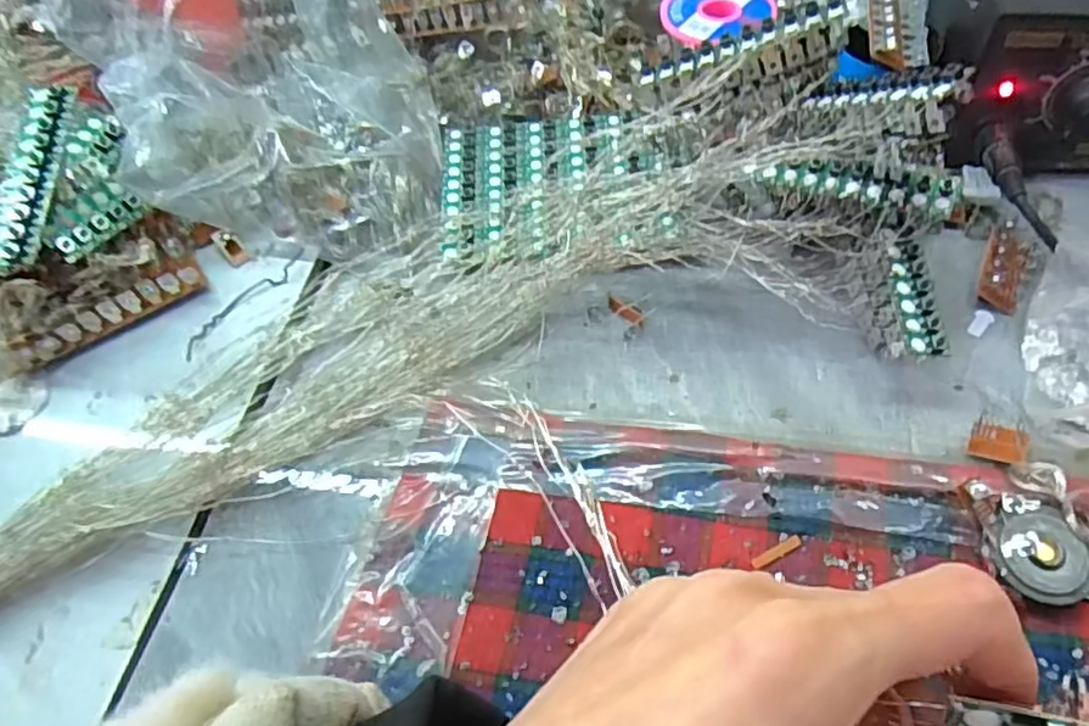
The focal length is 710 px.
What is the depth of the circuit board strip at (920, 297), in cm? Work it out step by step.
Endpoints: (900, 236), (928, 357)
True size ≈ 5.3 cm
Size in pixels = sqrt((928 - 900)^2 + (357 - 236)^2) = 124 px
Depth = focal length * true size / size in pixels = 710 * 5.3 / 124 = 30.3 cm
